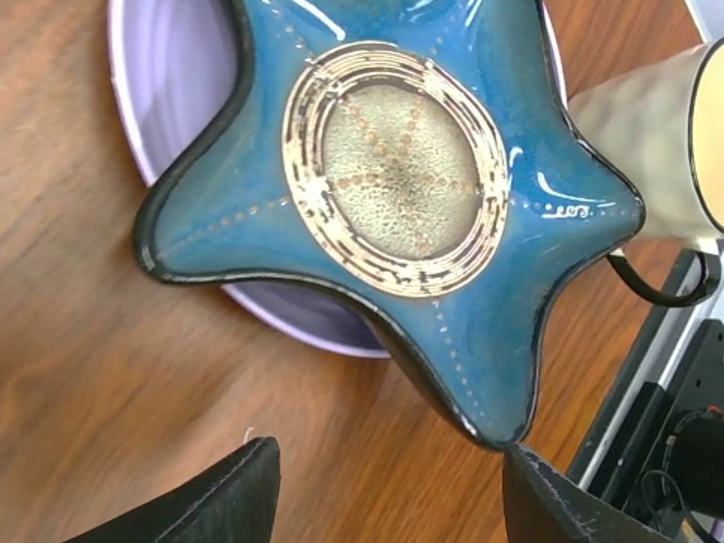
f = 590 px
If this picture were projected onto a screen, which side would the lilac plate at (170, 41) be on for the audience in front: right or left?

left

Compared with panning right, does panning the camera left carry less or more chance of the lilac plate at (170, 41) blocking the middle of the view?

more

